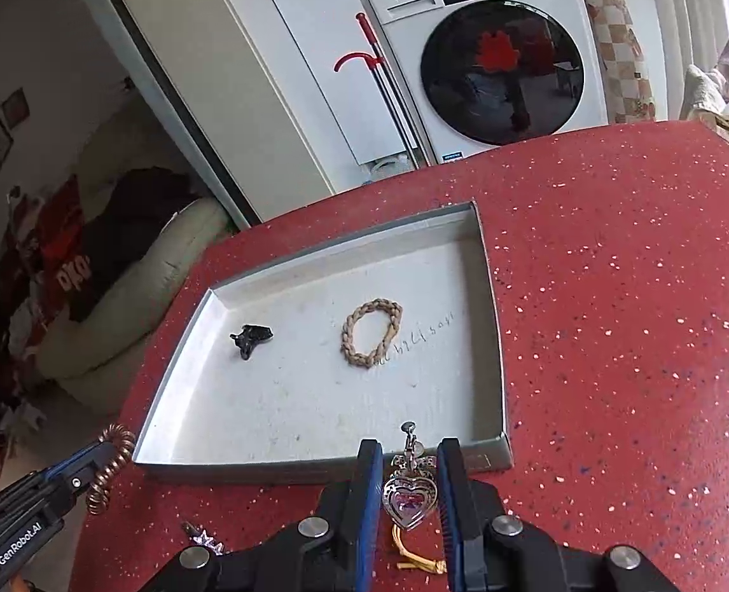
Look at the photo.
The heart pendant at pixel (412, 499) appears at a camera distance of 10.5 cm.
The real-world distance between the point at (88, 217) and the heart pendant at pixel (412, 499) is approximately 202.2 cm.
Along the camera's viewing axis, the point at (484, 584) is 5.4 cm out.
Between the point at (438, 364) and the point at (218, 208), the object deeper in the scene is the point at (218, 208).
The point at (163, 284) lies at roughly 92.9 cm from the camera.
